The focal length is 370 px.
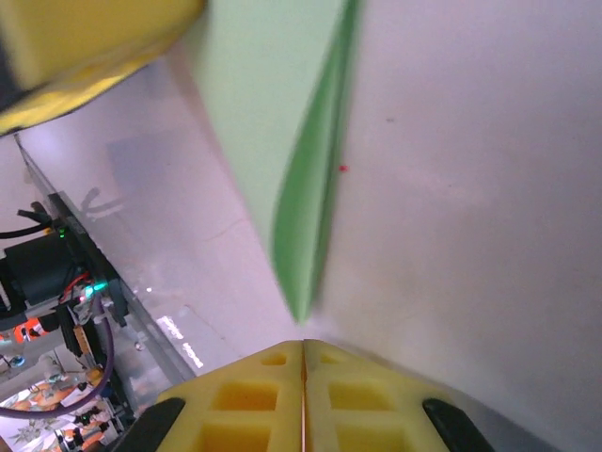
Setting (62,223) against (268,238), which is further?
(62,223)

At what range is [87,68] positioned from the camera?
7.2 cm

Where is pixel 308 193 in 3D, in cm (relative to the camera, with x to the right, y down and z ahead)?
(0.2, -0.7, 7.8)

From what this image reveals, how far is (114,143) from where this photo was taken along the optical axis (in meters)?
0.179

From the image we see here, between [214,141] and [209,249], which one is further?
[209,249]

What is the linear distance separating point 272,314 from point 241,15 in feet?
0.268

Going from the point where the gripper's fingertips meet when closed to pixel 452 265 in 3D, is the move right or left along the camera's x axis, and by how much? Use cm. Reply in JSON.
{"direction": "right", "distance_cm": 2.3}

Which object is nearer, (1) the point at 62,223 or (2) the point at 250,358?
(2) the point at 250,358

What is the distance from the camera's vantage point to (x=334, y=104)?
0.213ft

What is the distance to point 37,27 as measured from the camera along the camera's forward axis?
0.064 metres

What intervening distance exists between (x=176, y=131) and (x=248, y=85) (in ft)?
0.157

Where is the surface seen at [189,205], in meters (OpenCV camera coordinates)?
(-0.040, -0.007, 0.135)

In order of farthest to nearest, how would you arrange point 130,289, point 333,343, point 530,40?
point 130,289, point 333,343, point 530,40

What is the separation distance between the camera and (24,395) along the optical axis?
110.4 centimetres

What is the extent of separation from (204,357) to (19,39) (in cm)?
16.9

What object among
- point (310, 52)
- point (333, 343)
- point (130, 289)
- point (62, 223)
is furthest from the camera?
point (62, 223)

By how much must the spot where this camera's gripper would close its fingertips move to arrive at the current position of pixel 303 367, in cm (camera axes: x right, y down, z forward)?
(0.0, -0.5, -1.9)

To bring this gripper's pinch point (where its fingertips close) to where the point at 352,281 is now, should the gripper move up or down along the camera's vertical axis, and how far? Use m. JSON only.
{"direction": "up", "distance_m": 0.022}

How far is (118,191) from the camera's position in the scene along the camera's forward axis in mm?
208

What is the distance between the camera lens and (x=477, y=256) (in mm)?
55

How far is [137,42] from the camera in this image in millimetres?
74

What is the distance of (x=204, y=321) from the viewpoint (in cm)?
17.3

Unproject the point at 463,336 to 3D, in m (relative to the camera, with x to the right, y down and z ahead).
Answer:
(0.028, 0.019, 0.063)

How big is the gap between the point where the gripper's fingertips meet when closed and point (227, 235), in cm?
4.7

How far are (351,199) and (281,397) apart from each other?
38mm

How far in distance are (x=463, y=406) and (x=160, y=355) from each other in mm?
275
